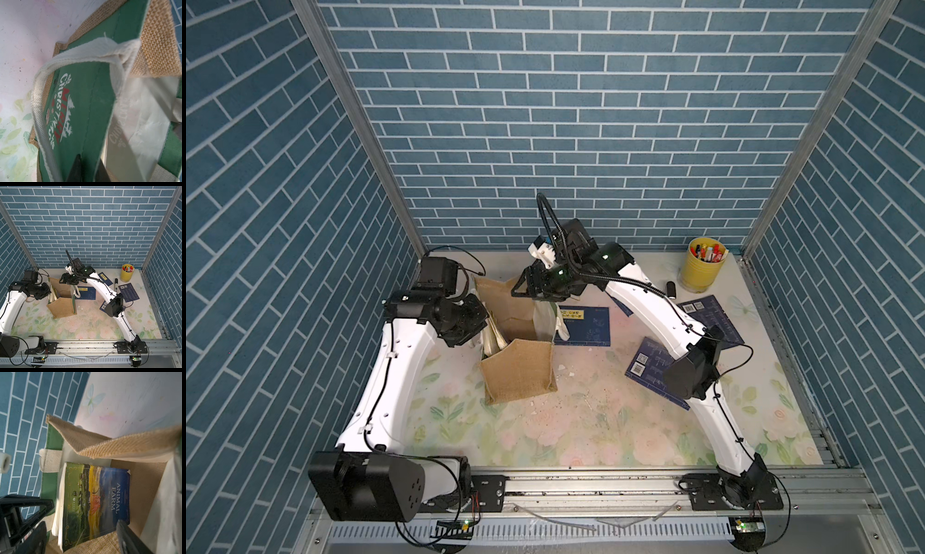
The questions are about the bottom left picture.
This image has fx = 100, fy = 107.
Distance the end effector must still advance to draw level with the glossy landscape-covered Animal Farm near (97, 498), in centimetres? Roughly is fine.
10 centimetres

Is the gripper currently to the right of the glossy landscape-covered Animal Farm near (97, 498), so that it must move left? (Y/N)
N

